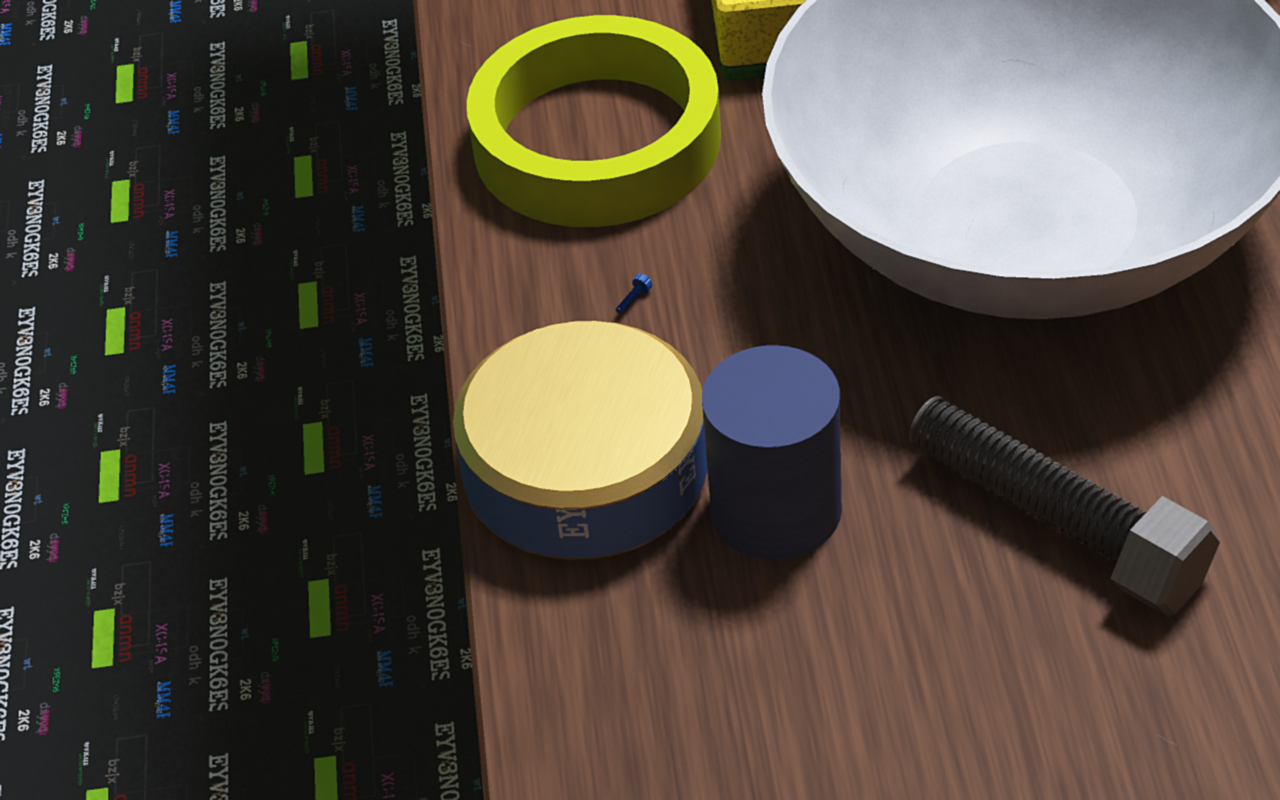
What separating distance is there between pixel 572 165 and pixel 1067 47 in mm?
197

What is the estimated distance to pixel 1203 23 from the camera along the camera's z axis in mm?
918

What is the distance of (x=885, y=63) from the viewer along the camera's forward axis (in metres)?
0.941

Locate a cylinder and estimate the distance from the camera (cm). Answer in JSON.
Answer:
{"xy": [773, 451], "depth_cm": 78.0}

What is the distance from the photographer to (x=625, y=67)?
38.86 inches

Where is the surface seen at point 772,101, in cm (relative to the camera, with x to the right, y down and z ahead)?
(4.7, -10.7, 87.9)

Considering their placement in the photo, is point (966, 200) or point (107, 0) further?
point (107, 0)

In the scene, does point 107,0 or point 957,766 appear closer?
point 957,766

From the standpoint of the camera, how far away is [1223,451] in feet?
2.748

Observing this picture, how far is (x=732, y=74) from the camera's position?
985 millimetres

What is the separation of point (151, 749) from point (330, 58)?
0.725 m

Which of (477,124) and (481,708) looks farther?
(477,124)

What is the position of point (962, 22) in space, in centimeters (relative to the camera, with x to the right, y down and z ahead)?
(12.4, -14.5, 94.9)

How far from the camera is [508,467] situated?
80.9 centimetres

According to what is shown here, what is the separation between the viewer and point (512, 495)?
80.6cm

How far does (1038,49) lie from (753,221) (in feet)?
0.431

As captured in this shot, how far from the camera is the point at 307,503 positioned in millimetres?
1804

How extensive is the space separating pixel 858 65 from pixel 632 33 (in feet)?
0.317
